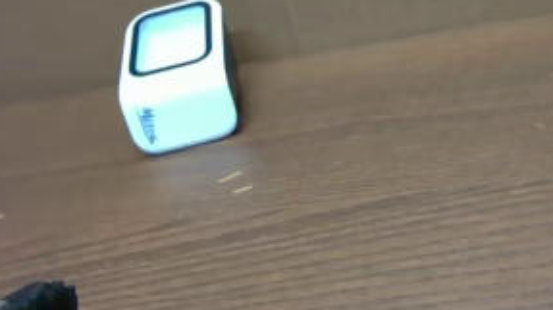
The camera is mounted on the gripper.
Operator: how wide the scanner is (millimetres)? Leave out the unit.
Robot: 92
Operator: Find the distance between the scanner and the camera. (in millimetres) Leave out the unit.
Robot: 502
